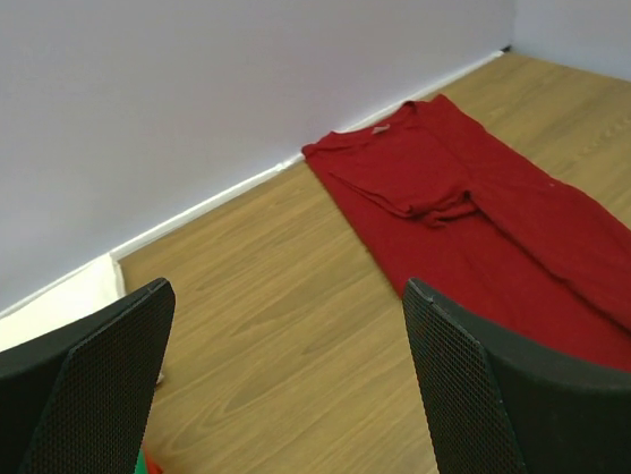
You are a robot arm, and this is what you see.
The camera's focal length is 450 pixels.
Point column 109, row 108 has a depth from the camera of 0.56m.
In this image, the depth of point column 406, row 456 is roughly 0.37m.
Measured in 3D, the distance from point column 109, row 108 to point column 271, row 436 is 0.44m.
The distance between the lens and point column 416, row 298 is 0.14m.
